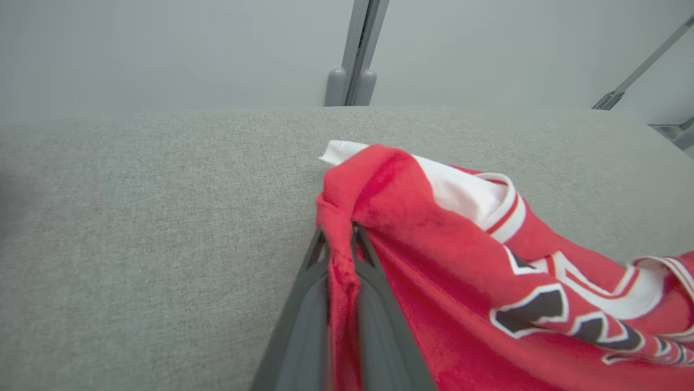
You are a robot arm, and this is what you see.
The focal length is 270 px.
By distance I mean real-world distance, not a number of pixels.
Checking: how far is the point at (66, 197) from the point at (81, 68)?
43.4 cm
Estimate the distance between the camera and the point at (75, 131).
19.7 cm
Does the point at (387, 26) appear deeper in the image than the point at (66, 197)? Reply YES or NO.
YES
